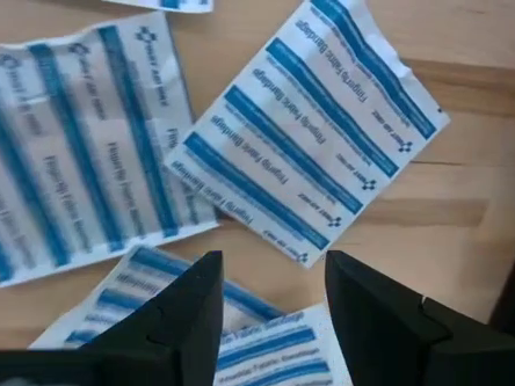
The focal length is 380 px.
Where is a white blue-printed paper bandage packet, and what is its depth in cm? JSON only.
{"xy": [44, 121], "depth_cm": 9.2}
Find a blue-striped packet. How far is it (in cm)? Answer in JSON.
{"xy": [150, 267], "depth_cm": 11.5}
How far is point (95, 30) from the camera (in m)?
0.086
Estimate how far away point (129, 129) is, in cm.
9.7
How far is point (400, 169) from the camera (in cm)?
12.1
